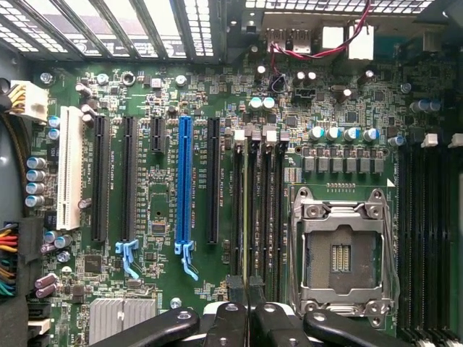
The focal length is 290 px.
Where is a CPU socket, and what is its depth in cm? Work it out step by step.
Position in the image: (340, 253)
Edges: (290, 256), (393, 258)
Span in pixels = √((393 − 290)² + (258 − 256)²) = 103 px
True span ≈ 7.7 cm
Distance = focal length × true span ÷ span in pixels = 290 × 7.7 ÷ 103 = 21.7 cm
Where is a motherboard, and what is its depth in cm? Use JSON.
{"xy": [165, 188], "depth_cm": 21.1}
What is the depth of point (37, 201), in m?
0.203
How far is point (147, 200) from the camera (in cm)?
21.1
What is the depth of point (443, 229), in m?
0.212
